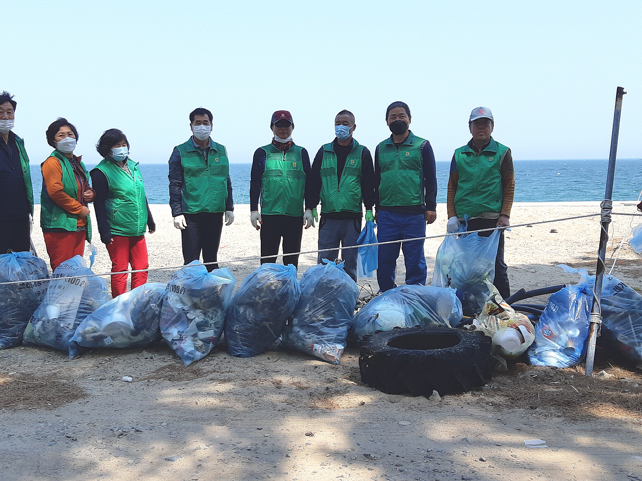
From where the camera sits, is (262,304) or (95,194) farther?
(95,194)

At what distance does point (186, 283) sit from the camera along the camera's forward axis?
3.95m

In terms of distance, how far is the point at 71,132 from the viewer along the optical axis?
465 centimetres

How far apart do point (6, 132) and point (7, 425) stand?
2461 millimetres

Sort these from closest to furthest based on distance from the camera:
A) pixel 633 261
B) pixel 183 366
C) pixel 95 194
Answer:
pixel 183 366 < pixel 95 194 < pixel 633 261

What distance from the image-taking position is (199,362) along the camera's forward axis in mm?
3876

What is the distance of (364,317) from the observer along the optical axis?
4.07 metres

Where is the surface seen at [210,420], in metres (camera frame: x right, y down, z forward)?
(-0.55, 0.91, 2.97)

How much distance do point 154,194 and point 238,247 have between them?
38.4 metres

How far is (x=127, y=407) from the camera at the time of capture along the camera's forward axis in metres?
3.17

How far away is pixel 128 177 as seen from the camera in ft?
15.5

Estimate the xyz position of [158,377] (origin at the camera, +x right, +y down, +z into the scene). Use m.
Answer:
(-1.00, 0.84, 3.65)

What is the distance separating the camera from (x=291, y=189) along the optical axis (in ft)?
16.3

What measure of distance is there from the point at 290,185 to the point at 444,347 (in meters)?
1.99

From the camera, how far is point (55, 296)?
421cm

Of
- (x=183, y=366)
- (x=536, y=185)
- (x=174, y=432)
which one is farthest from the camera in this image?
(x=536, y=185)

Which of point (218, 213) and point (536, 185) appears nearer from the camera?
point (218, 213)

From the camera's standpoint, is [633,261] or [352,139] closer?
[352,139]

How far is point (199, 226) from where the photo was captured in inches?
197

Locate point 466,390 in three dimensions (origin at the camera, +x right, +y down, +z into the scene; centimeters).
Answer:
(82, 84, 328)

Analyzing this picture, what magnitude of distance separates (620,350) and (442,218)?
9.16 metres

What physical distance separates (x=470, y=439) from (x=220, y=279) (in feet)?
6.53

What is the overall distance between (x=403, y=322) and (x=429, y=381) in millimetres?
756
